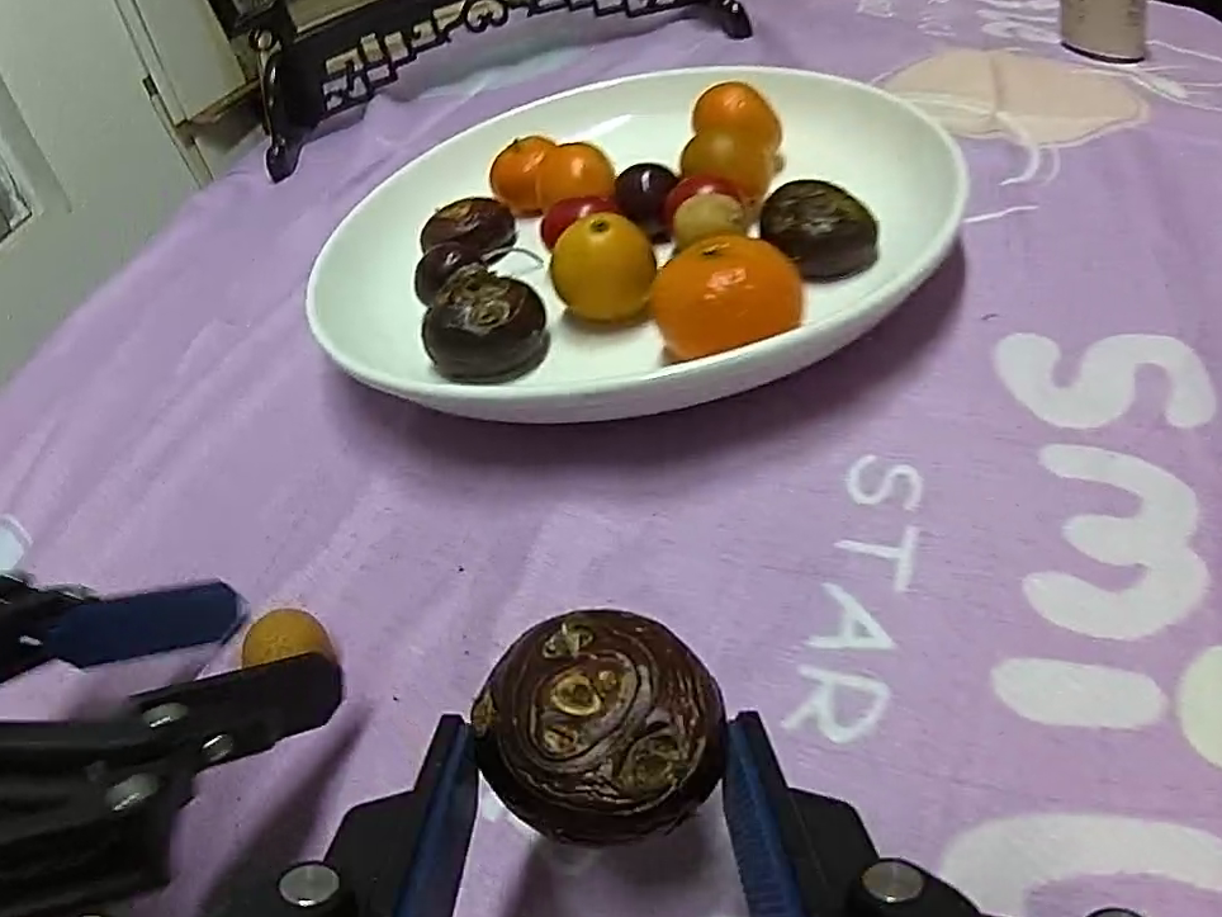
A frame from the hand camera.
Which way does the dark brown fruit at (x=598, y=715) have to go in the picture to reach the plate at (x=858, y=137)? Up or down?
Up
Tell me whether the plate at (x=858, y=137) has to head closer to the camera or farther from the camera to reach the dark brown fruit at (x=598, y=715).
Closer
is the dark brown fruit at (x=598, y=715) down or up from the orange at (x=725, y=292) in the photo? one word answer
Down
Pick the dark brown fruit at (x=598, y=715) as your reference: is the plate at (x=858, y=137) to the left or to the right in the frame?
Right
